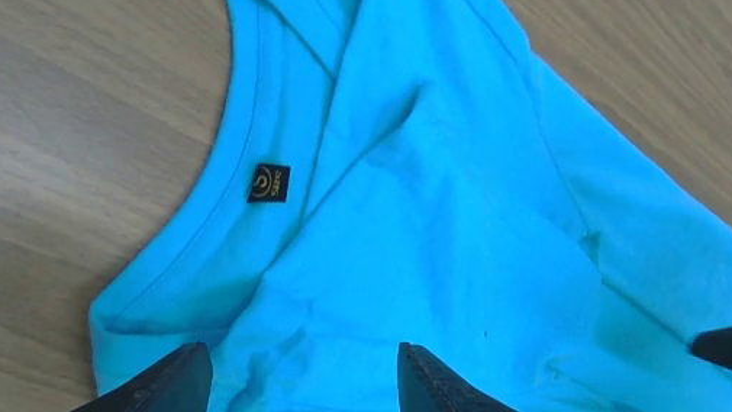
Q1. Give the lateral move that would center the gripper on the small dark label seen at (x=271, y=179). Give it in inches.
A1. left: 0.7 inches

Q2. How far the fingers are from the t-shirt seen at (x=410, y=183)? Give it in inches.
A2. 5.7 inches

Q3. Depth estimate for the small dark label seen at (x=271, y=179), please. Give it in inches.
A3. 9.4 inches

